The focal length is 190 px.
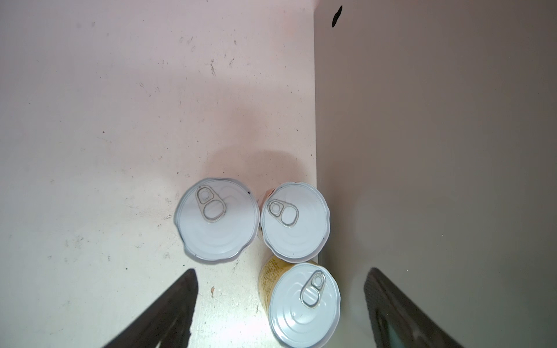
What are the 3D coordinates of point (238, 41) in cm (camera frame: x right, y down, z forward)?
(-6.0, -17.2, 27.7)

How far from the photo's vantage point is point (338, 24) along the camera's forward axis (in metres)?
0.243

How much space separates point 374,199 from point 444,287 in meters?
0.071

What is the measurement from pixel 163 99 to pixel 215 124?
67 millimetres

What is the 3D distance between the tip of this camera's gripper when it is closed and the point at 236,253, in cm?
9.5

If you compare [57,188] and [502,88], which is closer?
[502,88]

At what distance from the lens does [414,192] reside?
13.5cm

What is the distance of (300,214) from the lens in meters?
0.200

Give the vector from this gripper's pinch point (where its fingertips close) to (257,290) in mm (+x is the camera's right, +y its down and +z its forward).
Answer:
(-27, 83, 140)

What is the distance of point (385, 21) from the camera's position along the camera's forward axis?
16.8cm

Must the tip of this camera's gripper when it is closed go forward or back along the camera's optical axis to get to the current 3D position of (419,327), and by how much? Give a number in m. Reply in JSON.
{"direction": "back", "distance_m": 0.033}

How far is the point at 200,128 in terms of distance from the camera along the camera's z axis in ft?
0.805

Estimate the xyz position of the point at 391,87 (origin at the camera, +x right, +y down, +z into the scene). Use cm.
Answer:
(9.1, -6.3, 15.8)

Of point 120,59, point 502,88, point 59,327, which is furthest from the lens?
point 120,59

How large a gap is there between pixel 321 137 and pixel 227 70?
15.5cm

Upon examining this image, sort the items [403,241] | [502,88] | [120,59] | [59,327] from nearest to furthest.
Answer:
[502,88]
[403,241]
[59,327]
[120,59]

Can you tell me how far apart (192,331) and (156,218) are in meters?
0.122

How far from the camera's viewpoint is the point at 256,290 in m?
0.234

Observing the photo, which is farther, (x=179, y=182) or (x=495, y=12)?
(x=179, y=182)

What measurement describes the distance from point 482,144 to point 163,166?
272mm

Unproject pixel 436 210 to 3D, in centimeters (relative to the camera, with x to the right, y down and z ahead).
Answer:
(9.7, 2.3, 12.1)

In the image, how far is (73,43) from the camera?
22.2cm

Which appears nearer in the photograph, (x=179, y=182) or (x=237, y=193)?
(x=237, y=193)

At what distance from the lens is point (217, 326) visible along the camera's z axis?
0.217 m

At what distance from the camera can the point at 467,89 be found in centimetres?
10.8

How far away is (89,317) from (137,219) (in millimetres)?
93

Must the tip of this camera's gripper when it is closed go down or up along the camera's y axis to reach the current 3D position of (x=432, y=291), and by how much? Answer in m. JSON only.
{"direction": "down", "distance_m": 0.019}
